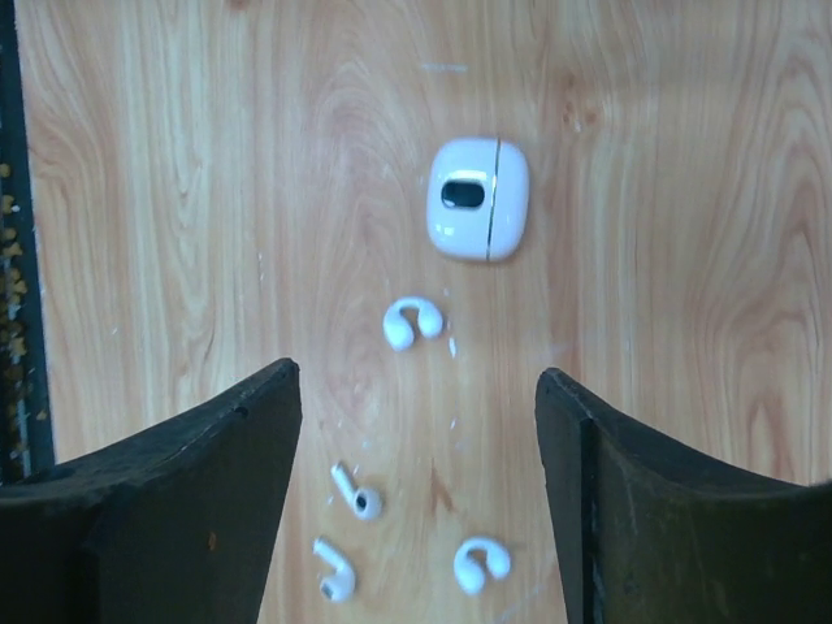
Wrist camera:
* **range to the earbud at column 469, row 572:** 27 centimeters
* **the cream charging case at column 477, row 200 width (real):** 4 centimeters
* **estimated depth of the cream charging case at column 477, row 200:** 24 centimeters
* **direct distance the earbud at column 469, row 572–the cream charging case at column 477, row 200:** 18 centimeters
